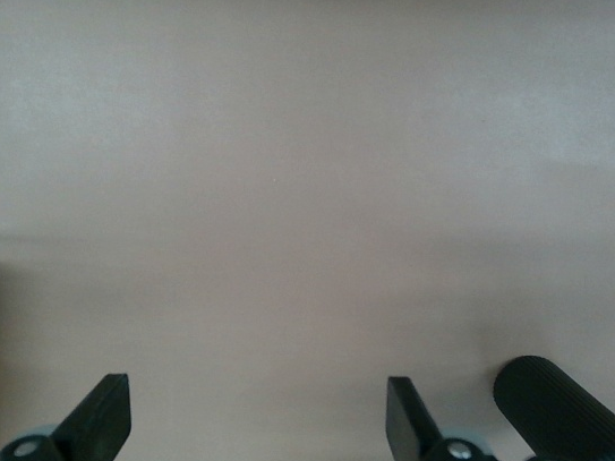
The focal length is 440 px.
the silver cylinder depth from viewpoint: No silver cylinder visible.
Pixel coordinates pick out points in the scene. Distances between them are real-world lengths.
the spot at pixel (x=607, y=131)–the spot at pixel (x=17, y=238) distance: 75 cm.
distance from the spot at pixel (x=361, y=130) to the spot at pixel (x=446, y=292): 24 cm.
the black ribbed cylinder distance from viewpoint: 46 cm.
